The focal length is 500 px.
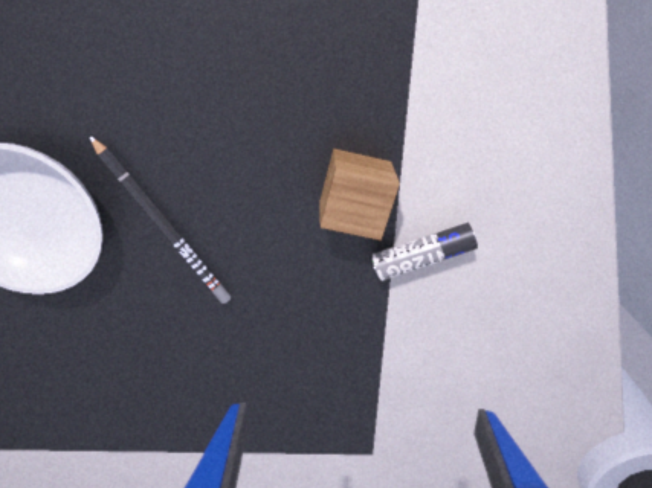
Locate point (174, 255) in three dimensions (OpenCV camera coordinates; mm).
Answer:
(-102, 8, 335)

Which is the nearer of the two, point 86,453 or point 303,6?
point 303,6

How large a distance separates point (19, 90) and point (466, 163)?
0.875 feet

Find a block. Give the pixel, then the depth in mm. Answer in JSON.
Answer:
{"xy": [358, 194], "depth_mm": 278}

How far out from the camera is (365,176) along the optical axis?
0.272 metres

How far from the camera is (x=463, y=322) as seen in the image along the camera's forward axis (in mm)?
367

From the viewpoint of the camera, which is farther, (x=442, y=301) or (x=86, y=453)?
(x=86, y=453)

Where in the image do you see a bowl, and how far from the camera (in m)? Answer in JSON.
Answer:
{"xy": [16, 217], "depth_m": 0.314}

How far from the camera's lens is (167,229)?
0.317 m

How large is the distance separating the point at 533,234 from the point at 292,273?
0.162m

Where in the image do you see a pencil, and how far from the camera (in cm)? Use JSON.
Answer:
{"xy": [161, 221], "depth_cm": 31.4}

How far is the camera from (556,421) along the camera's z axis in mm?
417

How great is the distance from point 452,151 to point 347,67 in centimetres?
8.2

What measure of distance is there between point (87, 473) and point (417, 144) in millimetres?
397

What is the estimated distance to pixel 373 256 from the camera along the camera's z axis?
0.327 metres

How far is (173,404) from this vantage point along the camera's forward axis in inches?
15.74

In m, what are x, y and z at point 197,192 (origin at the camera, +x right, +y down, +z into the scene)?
(-0.081, -0.032, 0.313)

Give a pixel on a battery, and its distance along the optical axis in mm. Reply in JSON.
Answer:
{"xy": [425, 250], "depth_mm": 318}

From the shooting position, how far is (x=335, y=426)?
1.359 feet

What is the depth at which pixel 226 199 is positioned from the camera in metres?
0.316
